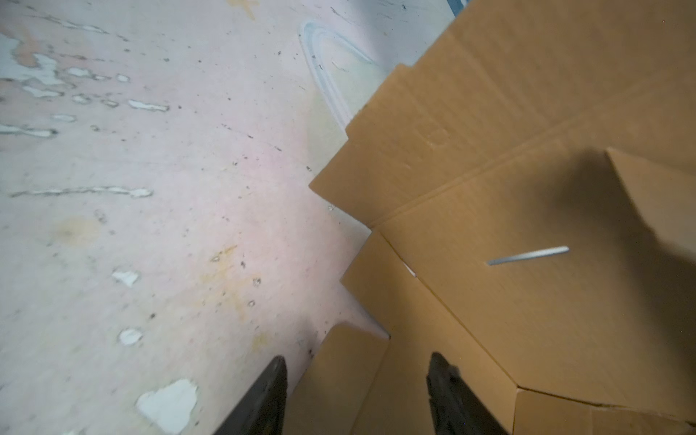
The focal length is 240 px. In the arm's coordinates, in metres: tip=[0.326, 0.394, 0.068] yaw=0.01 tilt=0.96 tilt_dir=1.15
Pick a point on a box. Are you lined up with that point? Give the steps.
Box: at (518, 145)
Spot straight below the gripper: (308, 354)
Error right in the picture ≈ 0.034 m
Error up in the picture ≈ 0.071 m
Picture right, in the arm's axes = (cos(yaw), sin(yaw)) = (cos(0.01), sin(0.01)) = (1.000, 0.010)
Picture up, in the arm's axes = (-sin(yaw), cos(yaw)) = (-0.010, 1.000)
Move = error right × picture right + error up × picture up = 0.034 × (1.000, 0.010) + 0.071 × (-0.010, 1.000) = (0.033, 0.071) m
Target = tip + move = (0.326, 0.394) + (0.033, 0.071) = (0.359, 0.465) m
Length of the move = √(0.033² + 0.071²) = 0.078 m
Lined up (within 0.02 m)? 0.078 ≥ 0.02, so no
